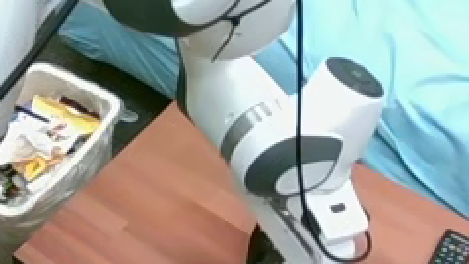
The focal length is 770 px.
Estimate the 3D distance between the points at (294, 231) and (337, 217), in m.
0.071
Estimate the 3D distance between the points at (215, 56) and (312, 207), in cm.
30.3
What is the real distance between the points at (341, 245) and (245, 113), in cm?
20.5
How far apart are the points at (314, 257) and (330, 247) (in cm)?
3.1
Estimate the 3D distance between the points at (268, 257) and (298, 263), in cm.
6.8
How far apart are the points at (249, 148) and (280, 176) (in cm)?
4.1
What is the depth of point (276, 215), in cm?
92.4
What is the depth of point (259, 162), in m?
0.750
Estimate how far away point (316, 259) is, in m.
0.868
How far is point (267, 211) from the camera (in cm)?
94.1
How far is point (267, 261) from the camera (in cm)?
96.8
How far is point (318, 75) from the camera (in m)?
0.784
